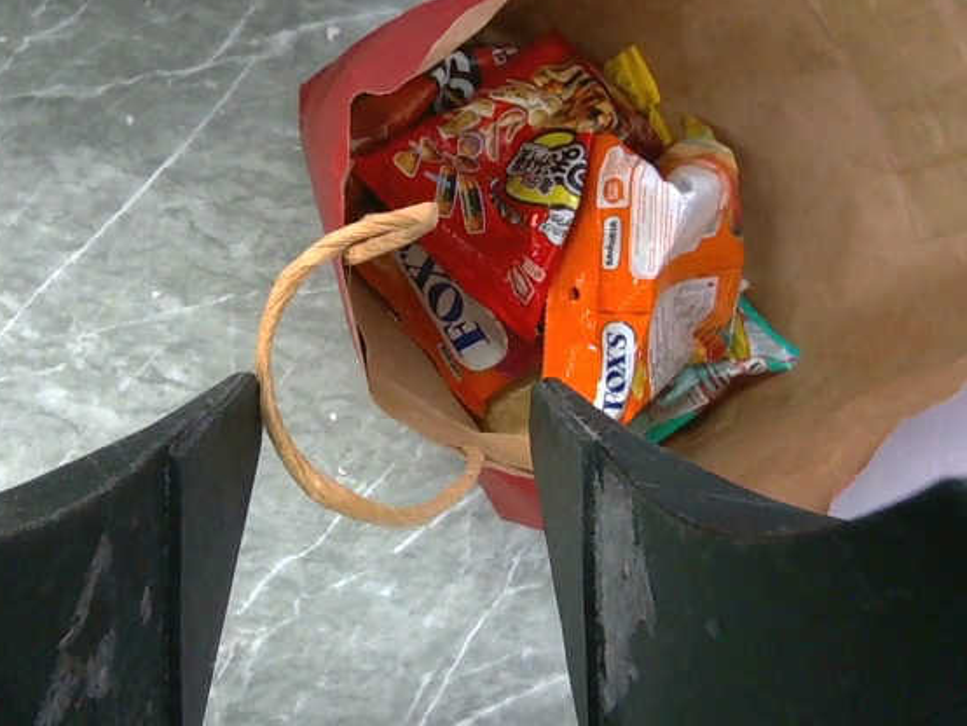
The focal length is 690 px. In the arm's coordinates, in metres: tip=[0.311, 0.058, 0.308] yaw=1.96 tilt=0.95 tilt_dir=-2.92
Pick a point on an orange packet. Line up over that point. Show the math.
Orange packet: pixel (643, 294)
Where the gripper would land: (310, 350)
Error right in the picture ≈ 0.120 m
Error up in the picture ≈ 0.026 m
Picture right, in the arm's axes = (cos(yaw), sin(yaw)) = (cos(1.96), sin(1.96)) = (-0.379, 0.925)
Picture up, in the arm's axes = (-sin(yaw), cos(yaw)) = (-0.925, -0.379)
Move = error right × picture right + error up × picture up = 0.120 × (-0.379, 0.925) + 0.026 × (-0.925, -0.379) = (-0.070, 0.101) m
Target = tip + move = (0.311, 0.058) + (-0.070, 0.101) = (0.241, 0.159) m
Length of the move = √((-0.070)² + 0.101²) = 0.123 m
Lined up to begin with (within 0.02 m)? 0.123 ≥ 0.02, so no
